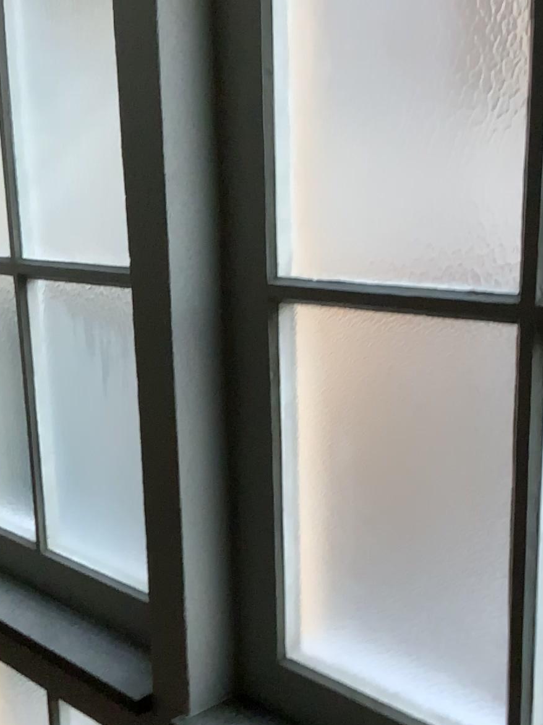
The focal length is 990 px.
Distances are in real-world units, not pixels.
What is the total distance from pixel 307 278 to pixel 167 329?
0.31 meters

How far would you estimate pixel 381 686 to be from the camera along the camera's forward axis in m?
2.01

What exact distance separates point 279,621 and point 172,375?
0.63 m

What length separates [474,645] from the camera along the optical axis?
183 centimetres

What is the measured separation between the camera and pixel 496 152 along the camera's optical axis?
1.64 metres

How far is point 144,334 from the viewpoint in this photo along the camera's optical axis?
2087 mm

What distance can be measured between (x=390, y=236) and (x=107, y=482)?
3.78ft

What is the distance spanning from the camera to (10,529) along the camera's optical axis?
3.26m

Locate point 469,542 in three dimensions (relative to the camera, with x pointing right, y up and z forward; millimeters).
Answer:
(363, -331, 1788)

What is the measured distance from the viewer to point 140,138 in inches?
79.3

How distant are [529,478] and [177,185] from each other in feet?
2.99

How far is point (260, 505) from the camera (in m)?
2.19

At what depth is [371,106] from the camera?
5.89 ft

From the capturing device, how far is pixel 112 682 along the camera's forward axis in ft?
7.81

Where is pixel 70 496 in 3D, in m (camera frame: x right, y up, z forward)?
(-0.57, -0.38, 2.80)

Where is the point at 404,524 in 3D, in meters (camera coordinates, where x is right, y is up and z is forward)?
(0.26, -0.31, 1.89)

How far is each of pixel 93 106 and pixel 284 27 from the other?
65 cm
